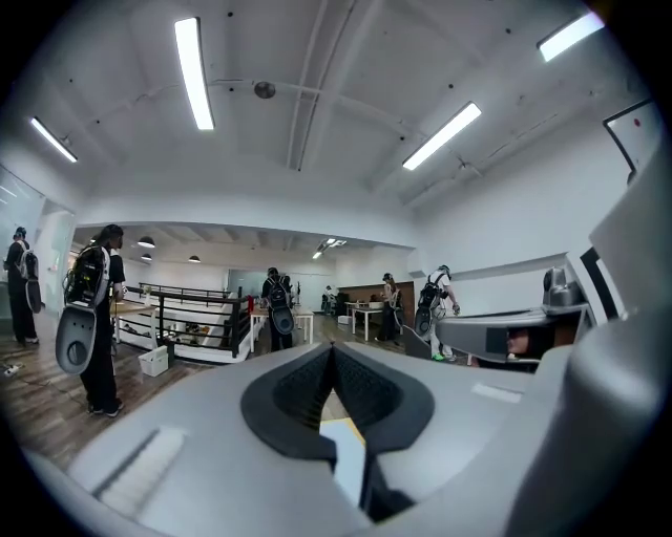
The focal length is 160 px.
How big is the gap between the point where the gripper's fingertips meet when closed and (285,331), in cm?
252.6

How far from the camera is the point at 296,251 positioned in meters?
6.681

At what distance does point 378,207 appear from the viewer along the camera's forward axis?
133.14 inches

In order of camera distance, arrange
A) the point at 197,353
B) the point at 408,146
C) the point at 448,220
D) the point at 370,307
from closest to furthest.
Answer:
the point at 197,353 < the point at 408,146 < the point at 448,220 < the point at 370,307

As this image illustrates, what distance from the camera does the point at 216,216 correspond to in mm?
2258

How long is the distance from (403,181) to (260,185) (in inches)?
115.60

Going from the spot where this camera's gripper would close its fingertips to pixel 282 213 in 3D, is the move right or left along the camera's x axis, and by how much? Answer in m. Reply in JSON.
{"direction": "left", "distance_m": 0.900}

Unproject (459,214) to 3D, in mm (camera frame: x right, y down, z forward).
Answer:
(2604, -1080, 2676)

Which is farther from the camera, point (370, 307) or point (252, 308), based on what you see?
point (370, 307)

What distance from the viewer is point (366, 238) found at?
3.151 meters

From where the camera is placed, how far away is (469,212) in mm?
2459

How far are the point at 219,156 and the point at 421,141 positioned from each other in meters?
3.682

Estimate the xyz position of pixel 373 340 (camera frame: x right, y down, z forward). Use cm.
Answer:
(102.5, 189.8, 377.6)

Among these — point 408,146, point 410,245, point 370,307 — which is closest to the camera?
point 408,146

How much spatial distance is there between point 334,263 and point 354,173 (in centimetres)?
443.7

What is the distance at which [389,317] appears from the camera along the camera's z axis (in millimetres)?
3696

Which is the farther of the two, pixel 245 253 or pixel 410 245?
pixel 245 253

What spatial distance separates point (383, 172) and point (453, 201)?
5.370 ft

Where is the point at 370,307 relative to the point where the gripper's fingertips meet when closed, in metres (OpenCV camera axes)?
(1.038, 1.123, 4.240)

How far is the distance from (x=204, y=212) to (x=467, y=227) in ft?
15.991

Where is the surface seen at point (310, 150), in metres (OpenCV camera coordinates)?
(-0.409, -2.078, 2.438)

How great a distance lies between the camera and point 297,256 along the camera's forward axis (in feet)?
21.912

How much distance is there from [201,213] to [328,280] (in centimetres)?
540.6

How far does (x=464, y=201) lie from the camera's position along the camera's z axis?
8.355ft

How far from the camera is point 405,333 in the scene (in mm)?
1517

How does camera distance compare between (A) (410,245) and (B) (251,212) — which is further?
(A) (410,245)

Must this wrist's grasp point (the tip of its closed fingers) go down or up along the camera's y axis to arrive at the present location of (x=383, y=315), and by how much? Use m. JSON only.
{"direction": "down", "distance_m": 1.168}
